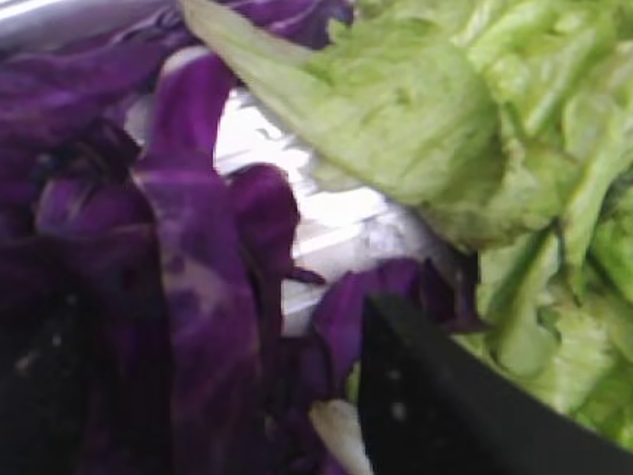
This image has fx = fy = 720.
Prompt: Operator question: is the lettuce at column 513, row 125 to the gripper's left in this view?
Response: no

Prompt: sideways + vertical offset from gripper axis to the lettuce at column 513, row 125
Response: right 0.051m; up 0.032m

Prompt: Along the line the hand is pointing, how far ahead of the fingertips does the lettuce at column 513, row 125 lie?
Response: 0.020m

